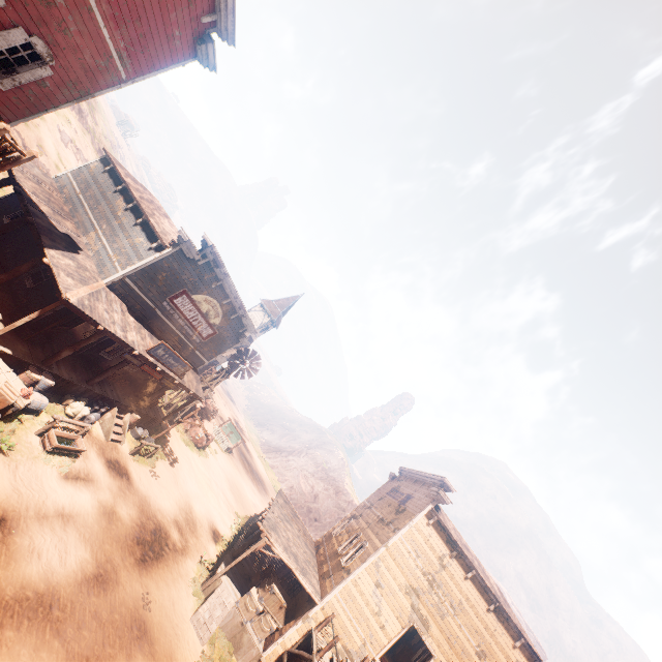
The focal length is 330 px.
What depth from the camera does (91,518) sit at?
1167 centimetres

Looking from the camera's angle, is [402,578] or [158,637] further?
[402,578]

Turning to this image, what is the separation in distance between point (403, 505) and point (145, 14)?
23995 mm

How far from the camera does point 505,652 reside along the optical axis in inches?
612

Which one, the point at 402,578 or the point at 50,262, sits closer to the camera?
the point at 50,262

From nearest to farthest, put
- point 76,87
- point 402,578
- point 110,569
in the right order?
1. point 76,87
2. point 110,569
3. point 402,578

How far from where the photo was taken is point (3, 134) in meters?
6.80

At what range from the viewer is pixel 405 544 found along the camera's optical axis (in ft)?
54.5

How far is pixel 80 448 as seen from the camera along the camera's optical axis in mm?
12531

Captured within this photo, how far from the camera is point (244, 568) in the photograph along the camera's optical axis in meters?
18.9

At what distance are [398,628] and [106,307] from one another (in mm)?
19266

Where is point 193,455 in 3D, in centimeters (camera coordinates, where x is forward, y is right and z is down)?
(2600, -1077, 979)

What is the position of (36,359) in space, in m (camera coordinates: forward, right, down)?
(12.34, -10.97, 1.06)

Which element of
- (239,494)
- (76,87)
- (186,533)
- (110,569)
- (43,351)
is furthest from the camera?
(239,494)

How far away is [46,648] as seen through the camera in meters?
7.81

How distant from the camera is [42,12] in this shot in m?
8.02

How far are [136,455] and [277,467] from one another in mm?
47679

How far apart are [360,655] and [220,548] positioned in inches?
379

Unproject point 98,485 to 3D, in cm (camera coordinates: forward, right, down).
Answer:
(1313, -921, 614)

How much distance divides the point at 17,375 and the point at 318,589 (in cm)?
1619

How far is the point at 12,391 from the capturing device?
1013 centimetres

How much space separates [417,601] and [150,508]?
13.5 meters

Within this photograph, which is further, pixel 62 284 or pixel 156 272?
pixel 156 272
